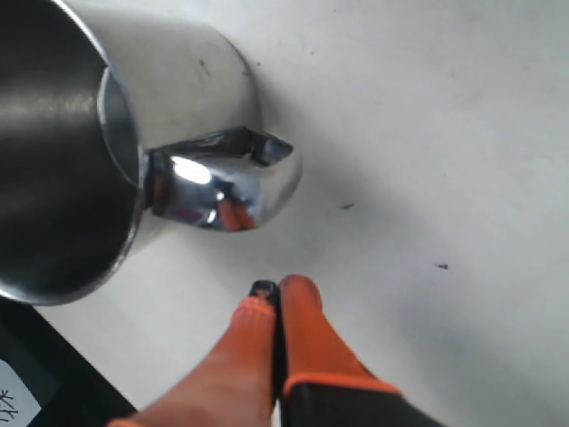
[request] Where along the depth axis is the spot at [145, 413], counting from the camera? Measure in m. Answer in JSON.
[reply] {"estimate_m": 0.062}
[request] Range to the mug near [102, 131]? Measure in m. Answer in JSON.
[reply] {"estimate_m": 0.189}
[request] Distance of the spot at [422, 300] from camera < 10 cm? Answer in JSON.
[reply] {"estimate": false}
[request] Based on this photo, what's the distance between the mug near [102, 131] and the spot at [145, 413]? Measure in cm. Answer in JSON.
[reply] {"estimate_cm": 15.3}
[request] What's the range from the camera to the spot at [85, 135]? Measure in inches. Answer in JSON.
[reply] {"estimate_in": 7.2}
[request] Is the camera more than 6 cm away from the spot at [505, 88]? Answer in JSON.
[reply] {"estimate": true}
